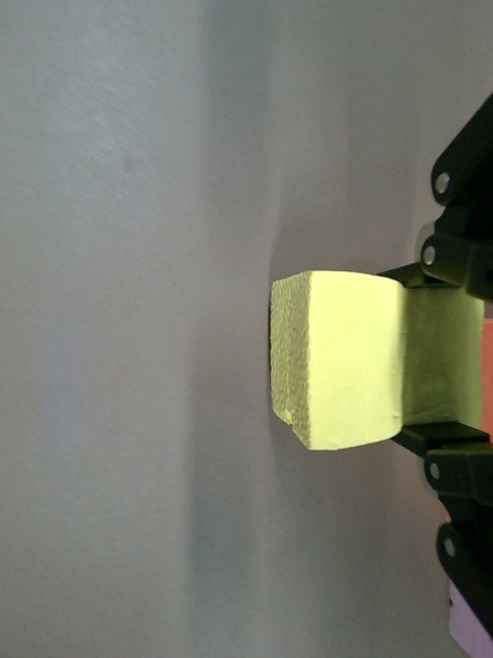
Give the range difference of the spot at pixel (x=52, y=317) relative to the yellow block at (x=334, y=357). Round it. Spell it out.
Six centimetres.
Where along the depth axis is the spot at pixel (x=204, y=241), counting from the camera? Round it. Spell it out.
Nineteen centimetres.
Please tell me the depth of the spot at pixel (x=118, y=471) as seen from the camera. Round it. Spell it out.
Eighteen centimetres.
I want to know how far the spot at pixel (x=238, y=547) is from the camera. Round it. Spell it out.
Twenty centimetres.
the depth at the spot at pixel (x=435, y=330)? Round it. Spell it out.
Twelve centimetres.
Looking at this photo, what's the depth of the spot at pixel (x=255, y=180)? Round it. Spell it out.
Nineteen centimetres.
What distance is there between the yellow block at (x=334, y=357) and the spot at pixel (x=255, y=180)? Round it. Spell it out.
Eleven centimetres.
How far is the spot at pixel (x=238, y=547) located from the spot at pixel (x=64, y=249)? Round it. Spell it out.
Seventeen centimetres.
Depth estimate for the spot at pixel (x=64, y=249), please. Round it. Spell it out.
Eighteen centimetres.
